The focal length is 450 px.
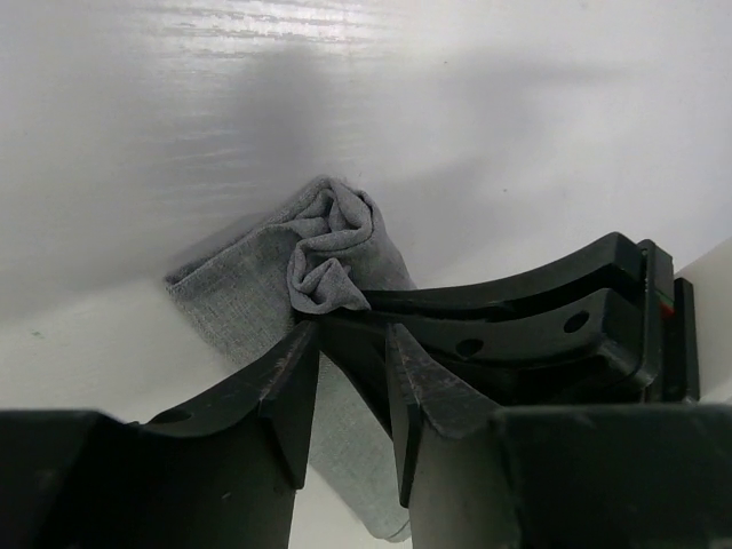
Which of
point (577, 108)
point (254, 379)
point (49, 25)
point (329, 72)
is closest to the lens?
point (254, 379)

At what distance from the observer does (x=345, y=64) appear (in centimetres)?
16.8

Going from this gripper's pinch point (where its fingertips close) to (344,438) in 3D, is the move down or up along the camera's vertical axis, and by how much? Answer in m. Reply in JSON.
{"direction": "down", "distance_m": 0.074}

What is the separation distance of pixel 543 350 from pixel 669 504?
0.291 feet

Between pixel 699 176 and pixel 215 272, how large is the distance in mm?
448

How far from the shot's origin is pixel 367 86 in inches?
6.97

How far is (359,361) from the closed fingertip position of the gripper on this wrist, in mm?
32

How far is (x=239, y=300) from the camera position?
17.8cm

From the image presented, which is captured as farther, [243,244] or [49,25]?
[243,244]

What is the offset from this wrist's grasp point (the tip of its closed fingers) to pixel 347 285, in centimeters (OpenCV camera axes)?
(-0.3, -1.4, 2.8)

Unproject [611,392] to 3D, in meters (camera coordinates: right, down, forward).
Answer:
(0.058, 0.027, 0.107)

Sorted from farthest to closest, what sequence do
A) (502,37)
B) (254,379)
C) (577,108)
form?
(577,108), (502,37), (254,379)

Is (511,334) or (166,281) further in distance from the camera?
(166,281)

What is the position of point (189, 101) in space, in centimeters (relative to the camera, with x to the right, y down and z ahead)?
(-5.8, -5.8, 14.2)

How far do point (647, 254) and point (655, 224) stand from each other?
0.32 m

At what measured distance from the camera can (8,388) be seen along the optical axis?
146 millimetres

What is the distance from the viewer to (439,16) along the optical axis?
183mm

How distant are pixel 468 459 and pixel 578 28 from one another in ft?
0.86

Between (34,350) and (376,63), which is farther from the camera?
(376,63)

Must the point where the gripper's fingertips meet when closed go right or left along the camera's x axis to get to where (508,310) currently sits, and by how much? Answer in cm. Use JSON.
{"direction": "right", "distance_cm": 5.1}

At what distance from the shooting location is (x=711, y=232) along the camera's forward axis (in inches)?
19.75

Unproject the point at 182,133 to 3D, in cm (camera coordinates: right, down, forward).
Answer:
(-6.1, -4.8, 14.5)

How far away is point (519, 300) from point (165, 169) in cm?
12.3

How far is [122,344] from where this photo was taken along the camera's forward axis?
6.41 inches

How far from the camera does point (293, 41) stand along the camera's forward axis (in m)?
0.15

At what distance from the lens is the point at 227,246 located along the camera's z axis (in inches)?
6.71

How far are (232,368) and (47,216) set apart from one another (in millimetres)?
93
